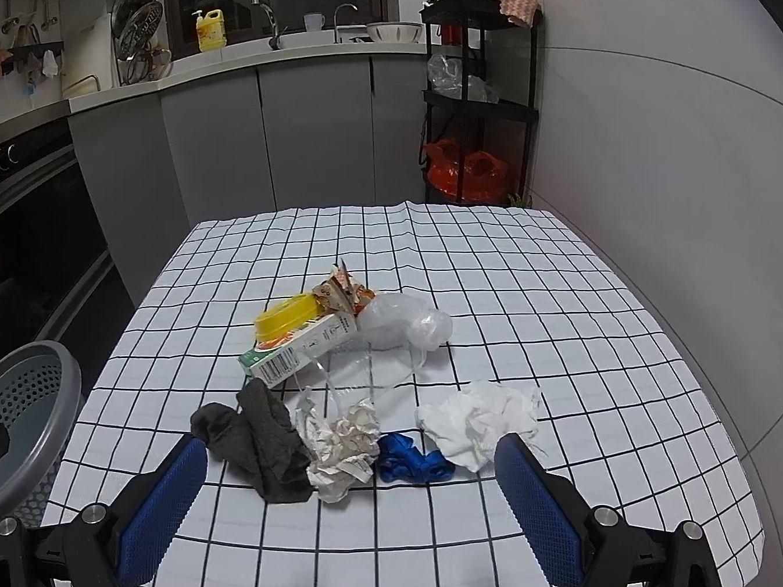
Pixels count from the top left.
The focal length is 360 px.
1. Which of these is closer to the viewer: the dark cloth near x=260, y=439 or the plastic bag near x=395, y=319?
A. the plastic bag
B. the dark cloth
B.
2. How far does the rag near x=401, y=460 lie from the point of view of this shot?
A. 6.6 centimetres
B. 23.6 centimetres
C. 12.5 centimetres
B.
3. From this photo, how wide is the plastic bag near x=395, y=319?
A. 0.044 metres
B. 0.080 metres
A.
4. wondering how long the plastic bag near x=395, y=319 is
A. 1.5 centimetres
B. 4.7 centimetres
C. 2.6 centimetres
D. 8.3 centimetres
D.
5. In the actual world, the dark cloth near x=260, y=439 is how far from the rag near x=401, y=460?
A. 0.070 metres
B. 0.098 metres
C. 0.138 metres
B.
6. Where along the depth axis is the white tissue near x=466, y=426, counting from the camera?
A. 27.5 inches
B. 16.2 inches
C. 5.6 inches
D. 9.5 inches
D.
